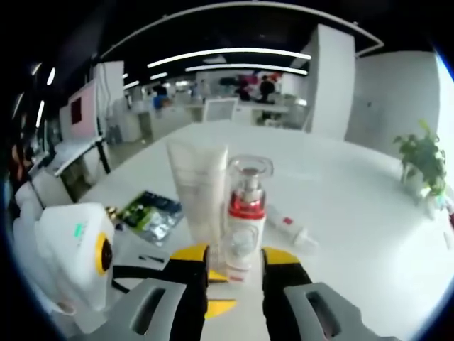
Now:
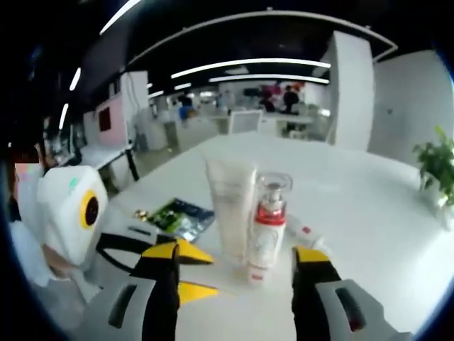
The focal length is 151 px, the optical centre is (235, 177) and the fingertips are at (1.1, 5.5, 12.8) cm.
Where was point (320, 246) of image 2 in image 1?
[304, 238]
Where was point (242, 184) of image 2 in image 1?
[209, 170]
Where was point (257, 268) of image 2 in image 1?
[236, 269]
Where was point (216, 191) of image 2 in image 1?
[181, 180]
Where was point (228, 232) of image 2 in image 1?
[197, 227]
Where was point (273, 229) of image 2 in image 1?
[252, 224]
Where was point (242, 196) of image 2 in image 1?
[211, 185]
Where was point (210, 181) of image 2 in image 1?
[173, 169]
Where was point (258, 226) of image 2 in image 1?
[233, 220]
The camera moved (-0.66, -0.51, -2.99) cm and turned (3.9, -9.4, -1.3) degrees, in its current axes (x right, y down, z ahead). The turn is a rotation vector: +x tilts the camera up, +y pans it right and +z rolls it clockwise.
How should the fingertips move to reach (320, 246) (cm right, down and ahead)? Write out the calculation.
Same point in image 1: (304, 238)
Lens distortion: too large to triangulate
Depth by eye ≈ 21.8 cm
Right of the camera ≈ 15.1 cm
Down from the camera ≈ 12.2 cm
Offset = (right, down, depth) - fingertips = (15.1, 12.2, 21.8) - (1.1, 5.5, 12.8) = (14.0, 6.7, 9.0) cm
Would the fingertips close on that exact spot? no
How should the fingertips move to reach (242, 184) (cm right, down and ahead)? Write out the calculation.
Same point in image 1: (209, 170)
Lens distortion: small
Corrected for the turn = (209, 170) rotated by (-3.9, 9.4, 1.3) degrees = (234, 180)
Disparity in x = 234 - 242 = -8 px, too small to triangulate
Depth by eye ≈ 15.6 cm
Right of the camera = (x - centre x) × depth / focal length = (242 - 235) × 15.6 / 151 = 0.7 cm
Down from the camera = (y - centre y) × depth / focal length = (184 - 177) × 15.6 / 151 = 0.7 cm
Offset = (right, down, depth) - fingertips = (0.7, 0.7, 15.6) - (1.1, 5.5, 12.8) = (-0.4, -4.8, 2.8) cm
Would the fingertips close on that exact spot? no
